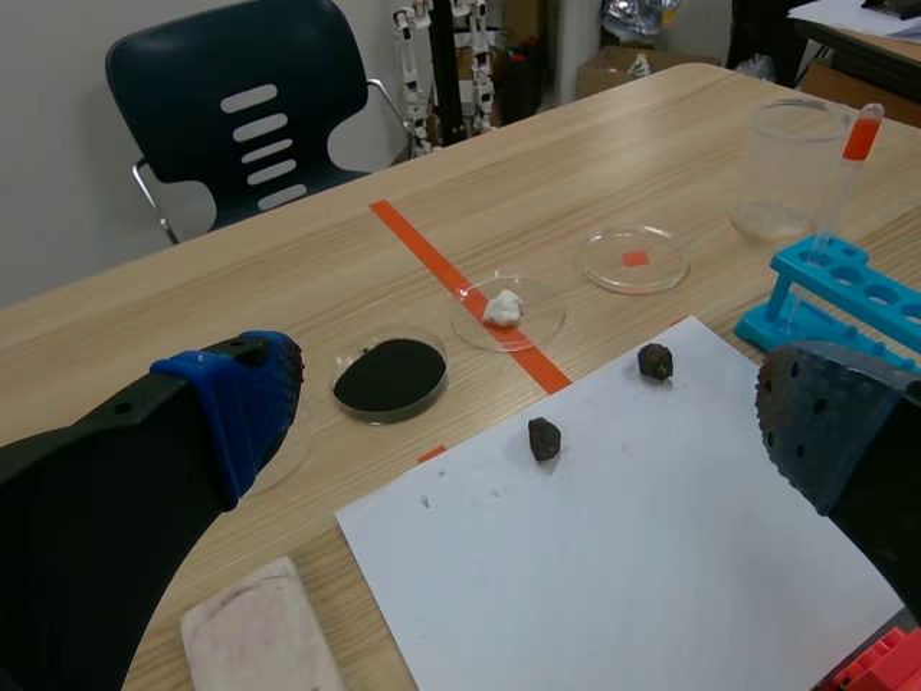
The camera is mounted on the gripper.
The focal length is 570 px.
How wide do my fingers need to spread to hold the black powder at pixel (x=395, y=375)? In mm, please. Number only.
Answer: 80
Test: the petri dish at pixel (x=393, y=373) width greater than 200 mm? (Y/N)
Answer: N
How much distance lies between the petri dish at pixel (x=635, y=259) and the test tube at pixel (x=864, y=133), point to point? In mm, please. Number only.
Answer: 204
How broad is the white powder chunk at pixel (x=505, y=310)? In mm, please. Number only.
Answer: 27
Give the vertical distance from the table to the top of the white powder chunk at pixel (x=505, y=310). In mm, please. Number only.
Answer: 16
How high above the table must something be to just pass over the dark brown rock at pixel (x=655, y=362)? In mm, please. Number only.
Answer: 21
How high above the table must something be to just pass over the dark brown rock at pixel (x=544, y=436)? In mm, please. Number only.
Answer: 18
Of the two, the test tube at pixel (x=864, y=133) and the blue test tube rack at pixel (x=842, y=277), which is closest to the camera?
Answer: test tube
